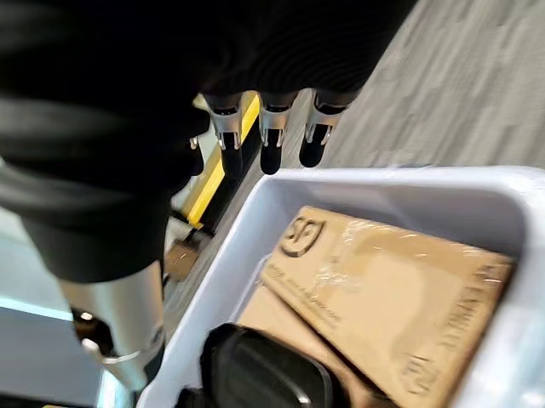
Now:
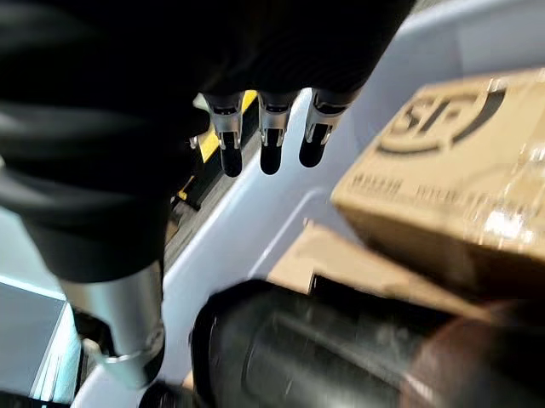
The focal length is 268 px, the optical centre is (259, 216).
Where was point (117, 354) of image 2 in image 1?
on the gripper
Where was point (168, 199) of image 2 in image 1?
on the gripper
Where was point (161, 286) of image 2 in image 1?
on the gripper
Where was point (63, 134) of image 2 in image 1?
on the gripper
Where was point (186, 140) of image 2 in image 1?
on the gripper
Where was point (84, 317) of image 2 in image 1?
on the gripper
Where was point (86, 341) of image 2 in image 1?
on the gripper
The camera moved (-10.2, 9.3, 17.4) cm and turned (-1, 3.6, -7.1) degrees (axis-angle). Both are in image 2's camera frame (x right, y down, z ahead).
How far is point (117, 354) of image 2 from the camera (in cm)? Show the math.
Match in image 1: it moves with the camera, so can't triangulate
Depth ≈ 7.5 cm
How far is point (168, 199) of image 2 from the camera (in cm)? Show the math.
Match in image 1: it moves with the camera, so can't triangulate
Depth ≈ 6.1 cm
